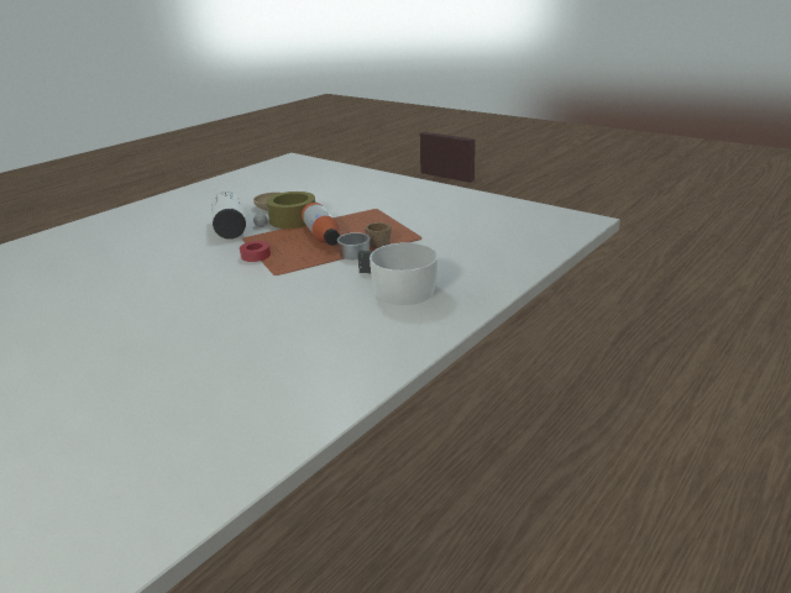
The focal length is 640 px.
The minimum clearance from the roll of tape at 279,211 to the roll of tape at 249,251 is 11cm.
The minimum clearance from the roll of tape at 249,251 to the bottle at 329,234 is 9cm.
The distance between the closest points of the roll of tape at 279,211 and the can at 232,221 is 5cm.
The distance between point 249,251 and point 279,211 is 17cm.
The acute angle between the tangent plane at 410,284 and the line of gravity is 4 deg.
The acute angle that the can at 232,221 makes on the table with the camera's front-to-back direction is 14 deg.
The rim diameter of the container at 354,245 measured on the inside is 6cm.
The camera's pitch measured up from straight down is 62 deg.
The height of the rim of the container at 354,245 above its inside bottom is 3cm.
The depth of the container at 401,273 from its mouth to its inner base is 6cm.
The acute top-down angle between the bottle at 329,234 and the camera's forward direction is 20 deg.
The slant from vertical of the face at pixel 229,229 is 0 deg.
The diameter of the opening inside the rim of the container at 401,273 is 11cm.
